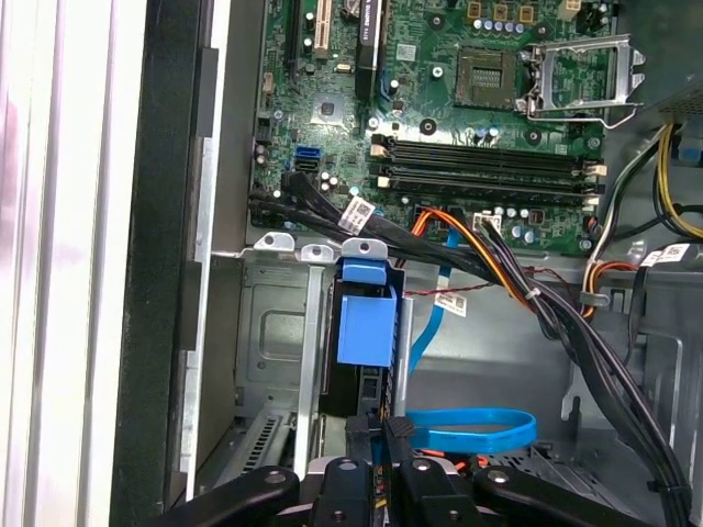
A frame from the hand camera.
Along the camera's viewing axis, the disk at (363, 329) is 0.168 metres out.
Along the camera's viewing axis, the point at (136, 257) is 0.150 metres out.
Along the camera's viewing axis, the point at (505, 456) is 0.317 metres out.
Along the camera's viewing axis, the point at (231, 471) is 0.228 metres out.
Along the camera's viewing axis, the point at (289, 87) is 0.307 metres out.
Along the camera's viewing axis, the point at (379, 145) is 0.295 metres out.
